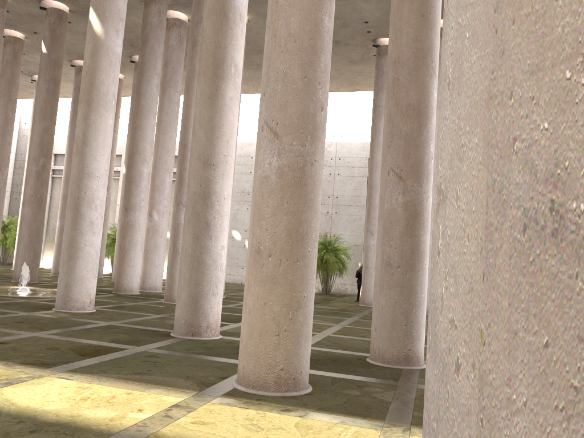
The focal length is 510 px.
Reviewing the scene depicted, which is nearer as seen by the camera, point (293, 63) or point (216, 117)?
point (293, 63)

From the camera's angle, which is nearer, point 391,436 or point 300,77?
point 391,436

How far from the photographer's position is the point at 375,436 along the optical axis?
13.7 ft

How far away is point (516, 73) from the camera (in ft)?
3.67

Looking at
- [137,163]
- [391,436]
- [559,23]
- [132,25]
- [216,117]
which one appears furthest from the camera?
[132,25]

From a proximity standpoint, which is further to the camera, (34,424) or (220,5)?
(220,5)

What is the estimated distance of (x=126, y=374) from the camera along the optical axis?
5653 millimetres

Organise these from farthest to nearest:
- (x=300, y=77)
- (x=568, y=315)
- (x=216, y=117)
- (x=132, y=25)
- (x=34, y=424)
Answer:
1. (x=132, y=25)
2. (x=216, y=117)
3. (x=300, y=77)
4. (x=34, y=424)
5. (x=568, y=315)

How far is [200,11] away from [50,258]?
2304 cm

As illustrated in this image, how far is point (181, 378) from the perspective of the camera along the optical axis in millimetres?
5633

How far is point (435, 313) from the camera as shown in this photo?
4.28 feet

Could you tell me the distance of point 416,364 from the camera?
24.0 feet

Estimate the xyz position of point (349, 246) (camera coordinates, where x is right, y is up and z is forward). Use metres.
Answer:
(3.09, -1.45, 26.99)

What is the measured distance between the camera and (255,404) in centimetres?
486

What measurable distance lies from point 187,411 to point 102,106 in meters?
8.65

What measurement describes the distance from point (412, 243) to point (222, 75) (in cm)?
440

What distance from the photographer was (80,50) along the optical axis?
23.5 meters

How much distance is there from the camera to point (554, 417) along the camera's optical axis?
3.24 ft

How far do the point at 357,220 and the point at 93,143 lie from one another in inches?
701

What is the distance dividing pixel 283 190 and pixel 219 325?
4.18m

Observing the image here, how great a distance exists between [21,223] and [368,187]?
42.5 feet

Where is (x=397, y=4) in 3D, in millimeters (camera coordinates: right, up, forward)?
(1658, 3356, 7926)

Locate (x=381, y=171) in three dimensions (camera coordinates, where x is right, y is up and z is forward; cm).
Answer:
(140, 74, 787)
